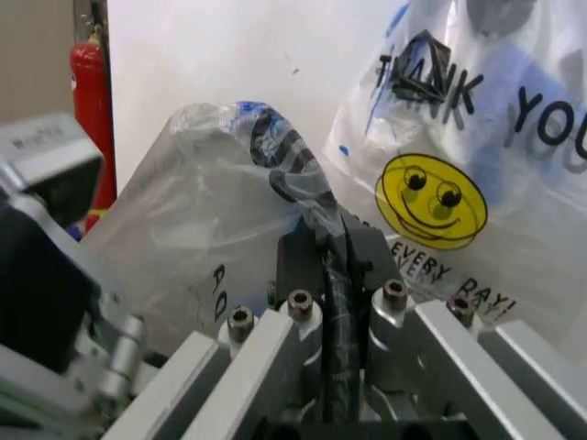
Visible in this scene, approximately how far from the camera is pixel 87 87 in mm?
757

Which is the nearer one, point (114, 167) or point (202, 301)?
point (202, 301)

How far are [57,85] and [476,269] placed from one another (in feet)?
7.22

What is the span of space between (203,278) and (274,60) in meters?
0.38

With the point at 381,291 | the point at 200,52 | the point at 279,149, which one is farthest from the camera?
the point at 200,52

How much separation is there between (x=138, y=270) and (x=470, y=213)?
29.9 cm

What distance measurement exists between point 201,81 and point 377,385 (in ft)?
1.84

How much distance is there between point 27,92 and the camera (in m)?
1.68

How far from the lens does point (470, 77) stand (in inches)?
11.35

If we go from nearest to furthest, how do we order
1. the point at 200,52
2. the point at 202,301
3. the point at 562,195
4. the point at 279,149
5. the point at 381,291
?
the point at 381,291
the point at 279,149
the point at 202,301
the point at 562,195
the point at 200,52

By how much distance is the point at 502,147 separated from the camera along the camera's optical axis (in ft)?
0.93

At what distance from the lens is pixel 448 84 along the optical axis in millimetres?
295

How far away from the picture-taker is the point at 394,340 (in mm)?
91

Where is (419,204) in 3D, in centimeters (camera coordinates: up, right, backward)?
(1.5, 13.9, -31.8)

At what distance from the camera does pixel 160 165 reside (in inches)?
6.57

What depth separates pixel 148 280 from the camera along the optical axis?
0.17 m

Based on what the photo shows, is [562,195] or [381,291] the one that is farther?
[562,195]

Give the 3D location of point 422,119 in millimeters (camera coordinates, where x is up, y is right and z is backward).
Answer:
(81, 138, -309)

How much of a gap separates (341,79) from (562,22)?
0.749ft

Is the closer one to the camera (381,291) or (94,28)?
(381,291)

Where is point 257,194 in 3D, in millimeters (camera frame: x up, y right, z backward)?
(10, -15, -140)

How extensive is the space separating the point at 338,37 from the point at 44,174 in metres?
0.37

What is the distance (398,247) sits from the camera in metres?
0.34
